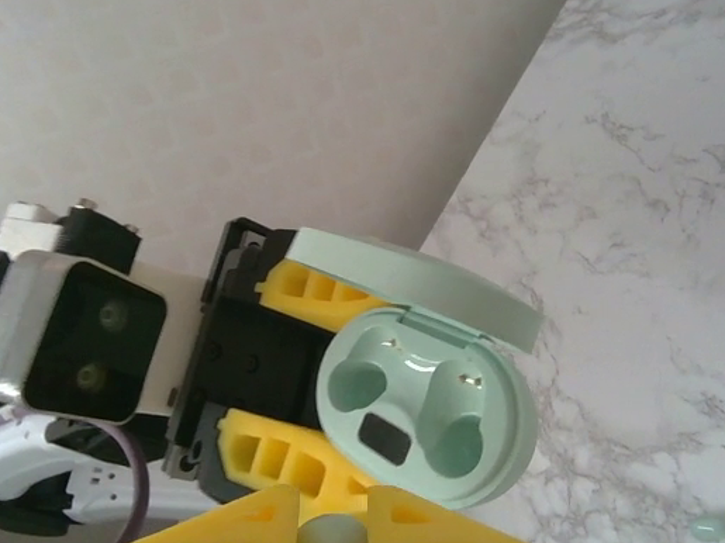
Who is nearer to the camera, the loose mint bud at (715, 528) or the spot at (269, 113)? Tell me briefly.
The loose mint bud at (715, 528).
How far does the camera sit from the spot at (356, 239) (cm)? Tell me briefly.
Maybe 10.8 cm.
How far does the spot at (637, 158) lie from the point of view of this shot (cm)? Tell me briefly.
Somewhere near 49.5 cm.
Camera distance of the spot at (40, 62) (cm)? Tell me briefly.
55.4 cm, roughly.
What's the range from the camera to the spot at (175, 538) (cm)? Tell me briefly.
Roughly 6.8 cm from the viewpoint.
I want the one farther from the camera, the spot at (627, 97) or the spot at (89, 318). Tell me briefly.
The spot at (627, 97) is the farther one.
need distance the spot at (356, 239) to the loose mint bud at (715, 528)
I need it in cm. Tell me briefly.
Roughly 35.2 cm.
